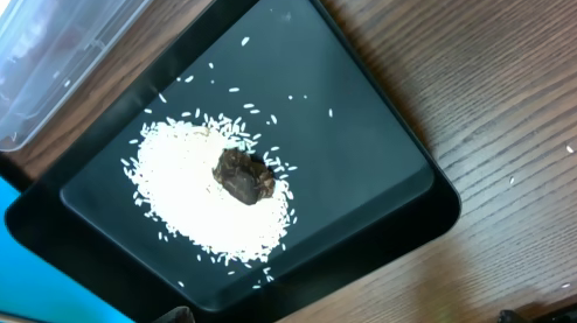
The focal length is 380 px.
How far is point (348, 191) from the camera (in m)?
0.28
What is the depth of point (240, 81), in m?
0.24
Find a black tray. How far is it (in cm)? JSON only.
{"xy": [375, 203], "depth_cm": 28.5}
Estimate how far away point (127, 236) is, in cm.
31.3
